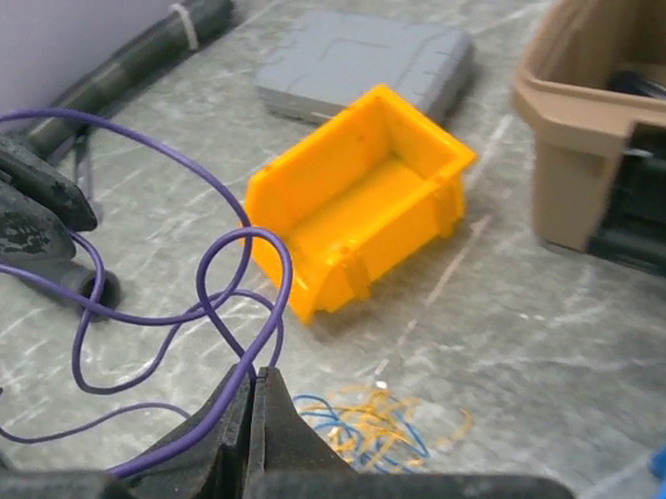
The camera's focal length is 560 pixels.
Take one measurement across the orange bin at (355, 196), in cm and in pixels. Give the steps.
Physical size ≈ 13.1 cm
Opposite edges: (312, 134), (403, 259)
Size in pixels = sqrt((403 - 312)^2 + (259 - 134)^2) = 155 px
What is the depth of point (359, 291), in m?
0.460
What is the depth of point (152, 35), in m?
0.685
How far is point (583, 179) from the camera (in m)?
0.349
